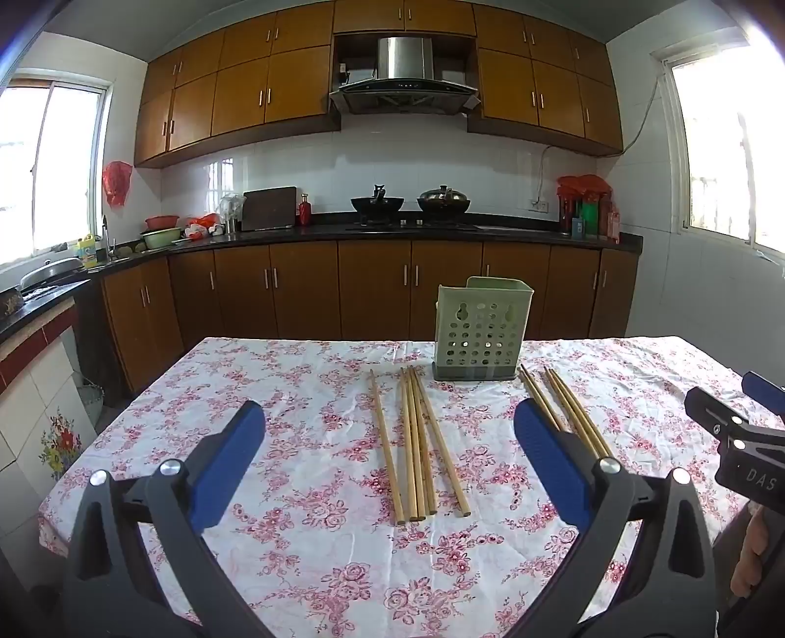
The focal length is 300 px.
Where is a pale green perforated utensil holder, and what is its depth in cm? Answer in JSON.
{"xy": [481, 329], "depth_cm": 40.4}
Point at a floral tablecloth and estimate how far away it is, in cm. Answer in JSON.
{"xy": [275, 373], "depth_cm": 44.4}
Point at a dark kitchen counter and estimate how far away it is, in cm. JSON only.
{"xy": [442, 231], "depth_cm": 148.0}
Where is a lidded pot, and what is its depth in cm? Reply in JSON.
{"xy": [443, 200], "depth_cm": 159.3}
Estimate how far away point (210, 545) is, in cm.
16.4
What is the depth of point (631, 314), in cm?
158.5
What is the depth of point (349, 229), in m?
1.593
